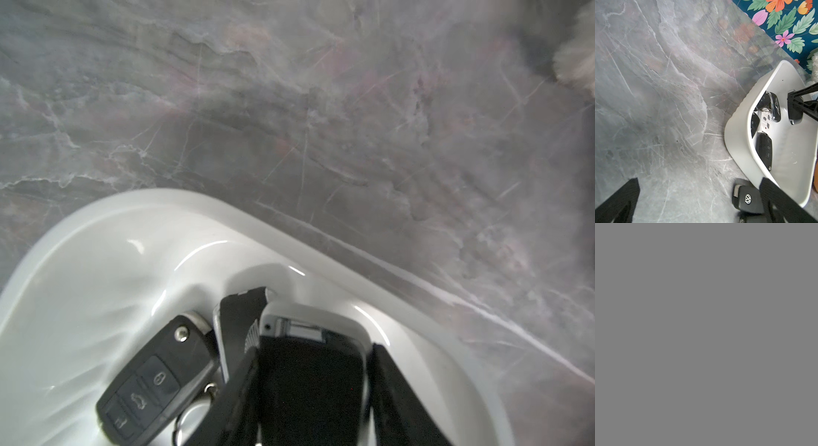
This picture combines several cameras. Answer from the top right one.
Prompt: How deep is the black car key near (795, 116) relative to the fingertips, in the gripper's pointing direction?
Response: 15.7 cm

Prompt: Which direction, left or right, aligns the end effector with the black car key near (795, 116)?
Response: right

